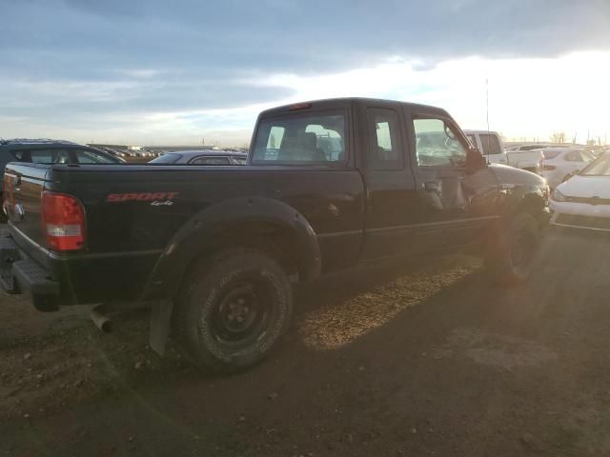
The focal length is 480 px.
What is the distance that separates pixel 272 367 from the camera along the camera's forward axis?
3596 millimetres

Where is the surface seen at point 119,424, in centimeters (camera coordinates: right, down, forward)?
(-110, 116, 285)

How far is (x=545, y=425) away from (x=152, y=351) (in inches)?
111

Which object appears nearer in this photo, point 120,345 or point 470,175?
point 120,345

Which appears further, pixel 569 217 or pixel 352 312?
pixel 569 217

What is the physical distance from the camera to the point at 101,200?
9.07ft

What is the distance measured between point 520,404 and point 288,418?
1.46 meters

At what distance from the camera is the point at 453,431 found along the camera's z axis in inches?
107

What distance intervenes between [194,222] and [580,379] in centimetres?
284

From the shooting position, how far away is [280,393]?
3203mm

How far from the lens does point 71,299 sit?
2.84 metres

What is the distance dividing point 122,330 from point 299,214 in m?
1.99

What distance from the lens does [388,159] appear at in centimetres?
428

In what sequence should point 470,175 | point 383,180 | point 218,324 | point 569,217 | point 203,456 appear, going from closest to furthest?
point 203,456 < point 218,324 < point 383,180 < point 470,175 < point 569,217

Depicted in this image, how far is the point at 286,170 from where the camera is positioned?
11.7 ft

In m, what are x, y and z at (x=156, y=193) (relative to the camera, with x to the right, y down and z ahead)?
(-0.90, -0.21, 2.93)

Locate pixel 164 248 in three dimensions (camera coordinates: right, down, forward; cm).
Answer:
(-88, 12, 300)

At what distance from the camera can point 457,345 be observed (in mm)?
3932

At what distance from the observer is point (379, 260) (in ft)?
14.2

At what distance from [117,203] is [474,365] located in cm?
272

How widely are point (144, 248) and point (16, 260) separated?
48.6 inches

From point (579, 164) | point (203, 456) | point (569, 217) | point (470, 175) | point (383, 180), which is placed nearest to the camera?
point (203, 456)

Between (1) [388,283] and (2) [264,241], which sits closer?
(2) [264,241]
